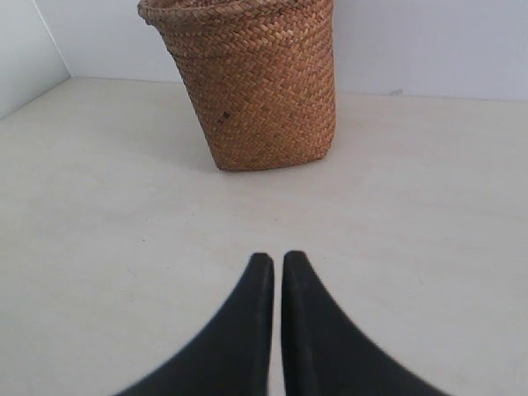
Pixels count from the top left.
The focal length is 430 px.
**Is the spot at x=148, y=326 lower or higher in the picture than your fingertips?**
In the picture, the spot at x=148, y=326 appears lower than the fingertips.

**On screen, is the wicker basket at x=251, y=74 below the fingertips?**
No.

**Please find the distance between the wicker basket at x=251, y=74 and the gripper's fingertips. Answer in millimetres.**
Measured from the fingertips, the wicker basket at x=251, y=74 is 411 millimeters away.

